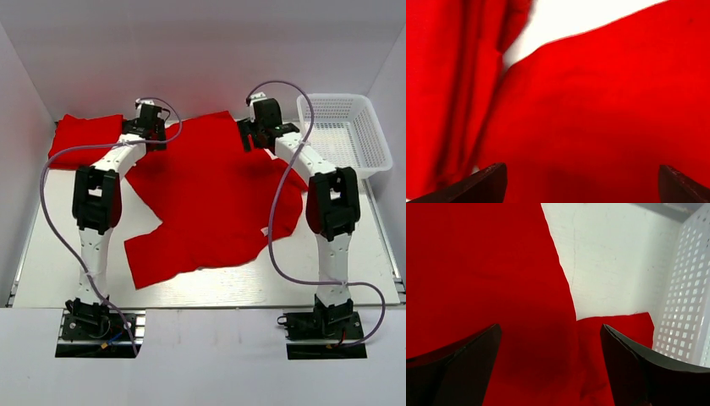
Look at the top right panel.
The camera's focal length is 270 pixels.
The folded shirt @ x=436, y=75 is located 11 centimetres from the end effector's fingertips.
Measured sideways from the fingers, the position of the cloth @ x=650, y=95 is 5 centimetres to the right.
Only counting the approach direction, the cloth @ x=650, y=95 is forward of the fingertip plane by 7 centimetres.
